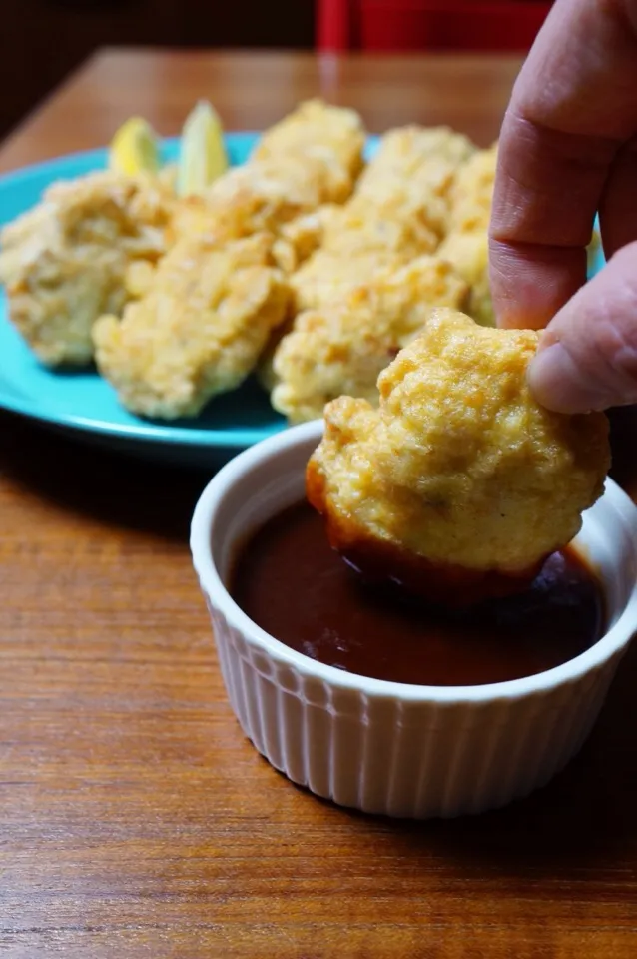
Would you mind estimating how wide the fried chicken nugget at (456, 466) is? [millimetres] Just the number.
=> 47
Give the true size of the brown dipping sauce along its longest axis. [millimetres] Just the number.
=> 63
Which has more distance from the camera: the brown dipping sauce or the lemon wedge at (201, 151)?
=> lemon wedge
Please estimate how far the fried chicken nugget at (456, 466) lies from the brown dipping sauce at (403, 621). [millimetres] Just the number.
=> 32
